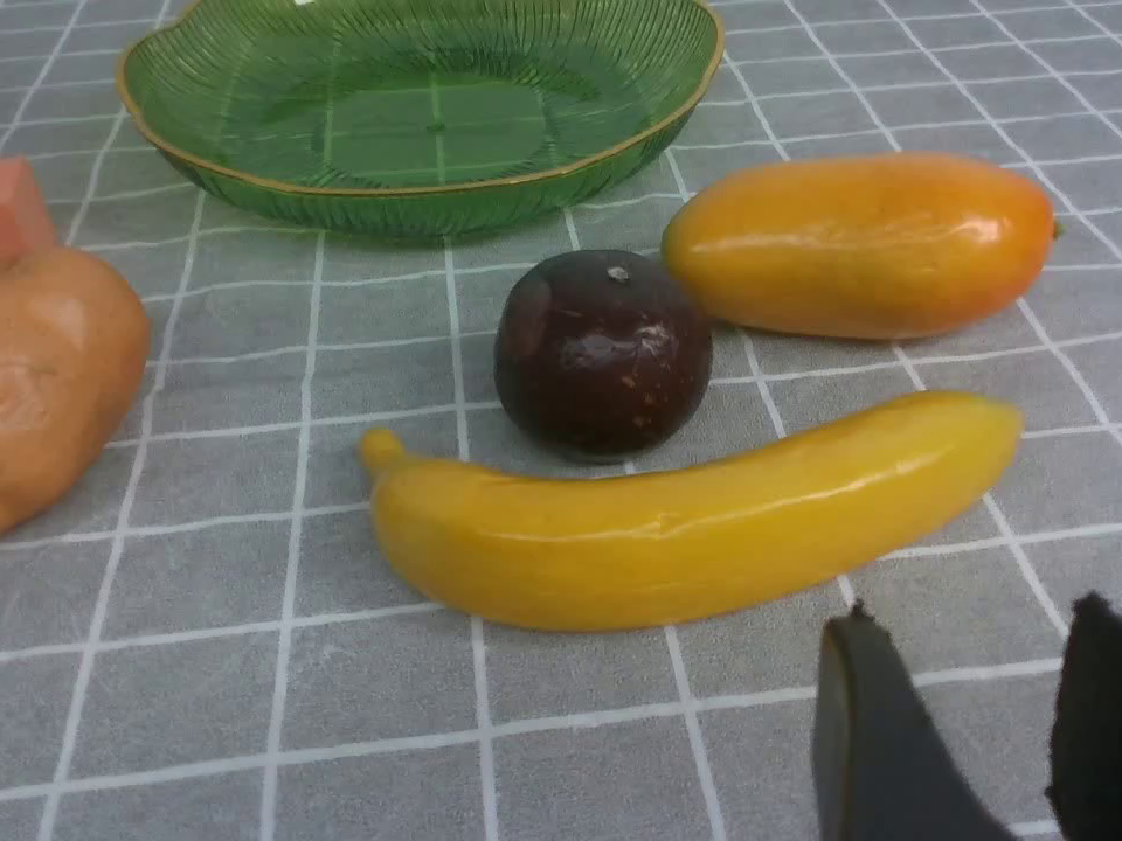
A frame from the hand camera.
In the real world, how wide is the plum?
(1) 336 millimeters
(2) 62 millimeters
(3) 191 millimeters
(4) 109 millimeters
2
